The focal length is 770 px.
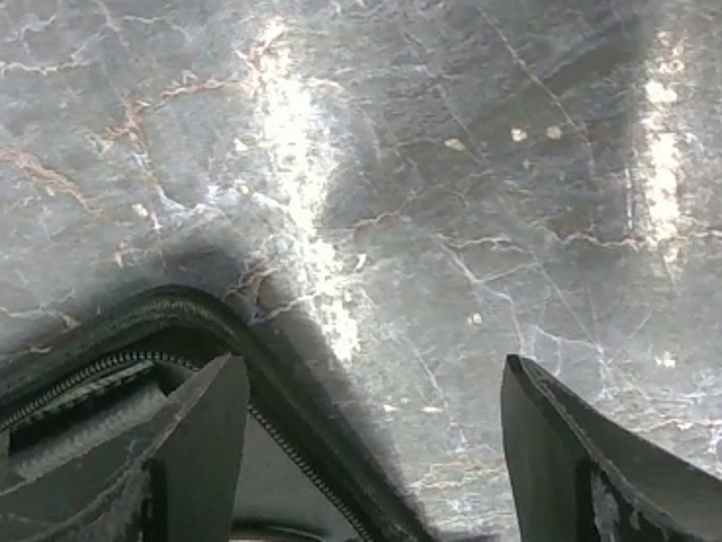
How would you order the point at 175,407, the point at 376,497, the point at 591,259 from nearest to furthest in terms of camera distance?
the point at 175,407 < the point at 591,259 < the point at 376,497

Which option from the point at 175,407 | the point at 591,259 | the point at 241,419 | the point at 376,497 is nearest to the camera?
the point at 175,407

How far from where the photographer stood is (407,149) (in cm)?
16.3

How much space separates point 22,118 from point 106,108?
22mm

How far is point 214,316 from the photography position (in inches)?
7.10

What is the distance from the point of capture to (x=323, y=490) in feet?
0.626

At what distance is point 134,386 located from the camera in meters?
0.189

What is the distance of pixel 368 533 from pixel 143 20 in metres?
0.134

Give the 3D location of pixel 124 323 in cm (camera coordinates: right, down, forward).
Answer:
(-5.6, 1.3, 18.4)

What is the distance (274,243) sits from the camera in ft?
0.591

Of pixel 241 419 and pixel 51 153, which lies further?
pixel 51 153

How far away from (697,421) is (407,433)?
70 millimetres

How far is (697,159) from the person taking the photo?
152 millimetres

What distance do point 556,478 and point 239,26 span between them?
0.359ft

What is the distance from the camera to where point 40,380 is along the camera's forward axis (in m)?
0.194

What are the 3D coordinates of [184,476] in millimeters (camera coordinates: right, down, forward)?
(-24, 28, 103)

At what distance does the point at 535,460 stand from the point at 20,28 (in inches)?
5.54

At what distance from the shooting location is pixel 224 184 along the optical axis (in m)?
0.176

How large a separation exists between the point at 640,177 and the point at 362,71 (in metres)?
0.061

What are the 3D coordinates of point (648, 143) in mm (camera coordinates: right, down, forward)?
(58, -26, 152)

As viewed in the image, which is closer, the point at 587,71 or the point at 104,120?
the point at 587,71

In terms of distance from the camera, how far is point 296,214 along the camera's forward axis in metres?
0.176

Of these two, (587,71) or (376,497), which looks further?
(376,497)
